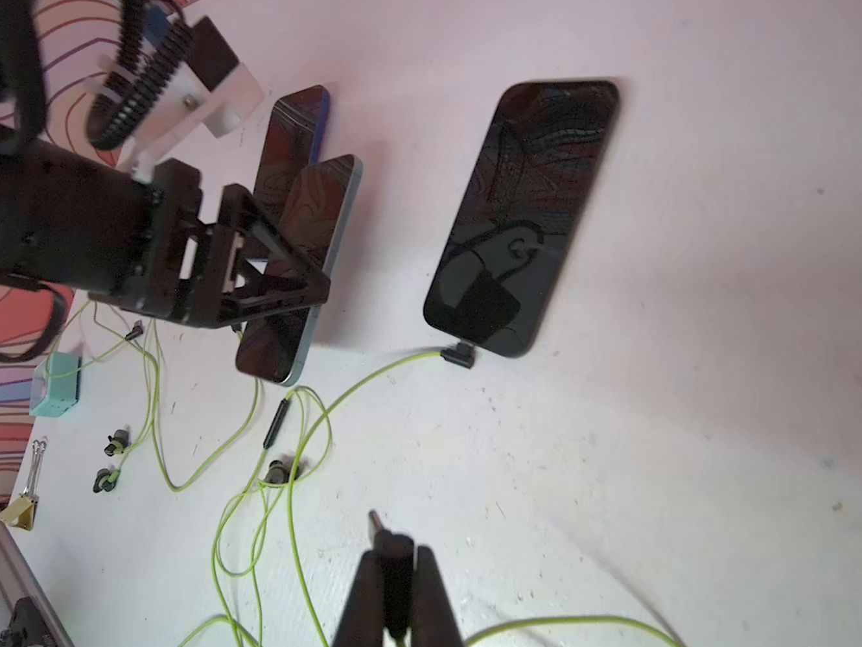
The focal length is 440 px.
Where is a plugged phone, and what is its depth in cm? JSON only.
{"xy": [525, 218], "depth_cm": 24.8}
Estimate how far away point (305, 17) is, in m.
0.44
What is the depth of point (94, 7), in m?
0.64
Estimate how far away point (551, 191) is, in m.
0.24
